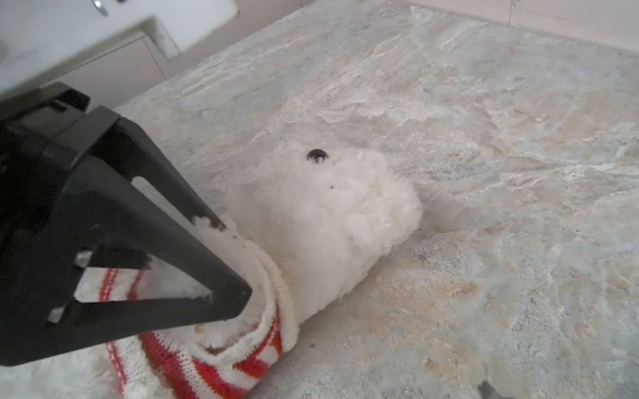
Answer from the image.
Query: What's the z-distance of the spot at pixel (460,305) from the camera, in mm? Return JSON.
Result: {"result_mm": 281}
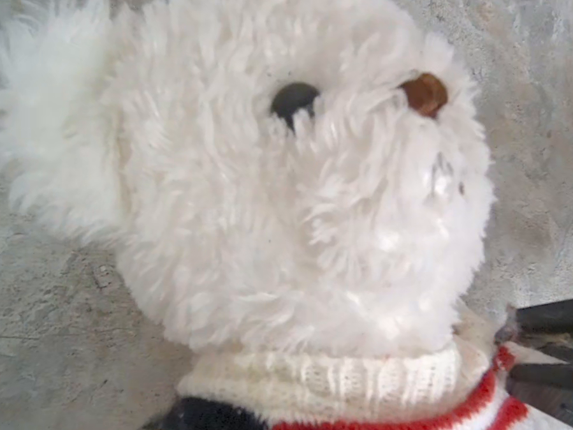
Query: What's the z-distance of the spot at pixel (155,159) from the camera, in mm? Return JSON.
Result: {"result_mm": 108}
